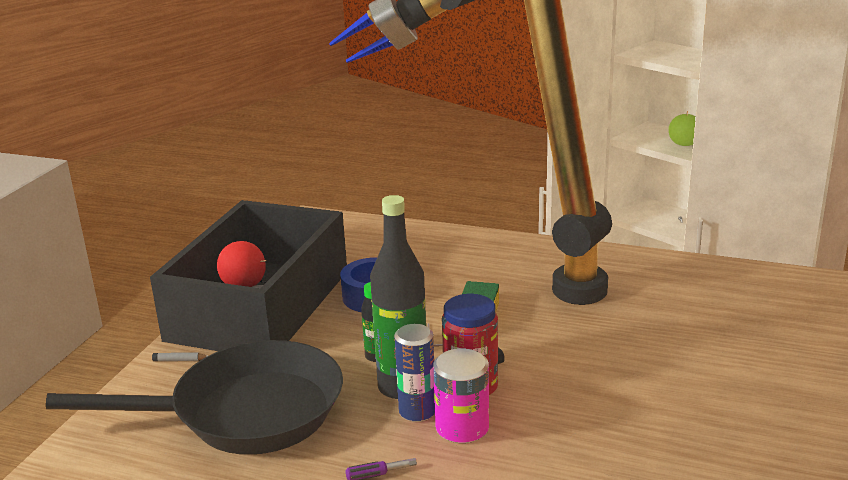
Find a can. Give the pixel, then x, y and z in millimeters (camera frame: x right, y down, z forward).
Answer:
[415, 372], at (-12, 180, 1337)

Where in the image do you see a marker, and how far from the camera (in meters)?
(177, 356), 1.532 meters

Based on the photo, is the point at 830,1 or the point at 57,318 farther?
the point at 57,318

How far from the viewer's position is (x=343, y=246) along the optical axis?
1753 millimetres

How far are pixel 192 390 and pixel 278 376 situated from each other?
5.15 inches

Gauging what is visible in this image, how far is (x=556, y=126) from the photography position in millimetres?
1553

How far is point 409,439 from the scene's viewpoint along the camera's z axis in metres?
1.346

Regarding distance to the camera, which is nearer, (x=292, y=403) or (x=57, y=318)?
(x=292, y=403)

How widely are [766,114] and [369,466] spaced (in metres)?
1.285

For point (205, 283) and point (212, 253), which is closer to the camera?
point (205, 283)

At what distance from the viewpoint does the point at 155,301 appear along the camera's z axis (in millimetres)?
1559

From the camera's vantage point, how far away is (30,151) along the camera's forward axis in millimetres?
4246

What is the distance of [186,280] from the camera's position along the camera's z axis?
60.02 inches

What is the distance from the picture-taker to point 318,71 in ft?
17.284

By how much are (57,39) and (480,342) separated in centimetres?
340.5

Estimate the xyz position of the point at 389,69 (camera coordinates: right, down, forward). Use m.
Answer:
(-0.181, -0.897, 5.171)

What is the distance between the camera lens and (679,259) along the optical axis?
1.780 meters

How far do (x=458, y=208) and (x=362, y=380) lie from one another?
236.1cm

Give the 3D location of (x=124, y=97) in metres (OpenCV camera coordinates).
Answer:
(-1.368, -0.651, 4.491)
